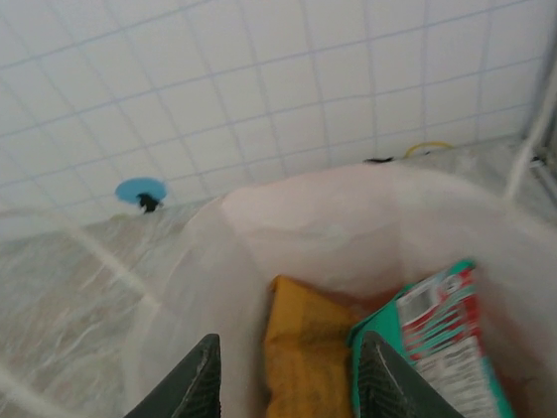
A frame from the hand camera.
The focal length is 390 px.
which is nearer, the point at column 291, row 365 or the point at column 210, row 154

The point at column 291, row 365 is nearer.

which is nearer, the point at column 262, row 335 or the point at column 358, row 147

The point at column 262, row 335 is nearer.

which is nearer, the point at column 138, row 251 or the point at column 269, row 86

The point at column 269, row 86 is nearer.

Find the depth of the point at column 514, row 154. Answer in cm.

Looks like 54.0 cm.

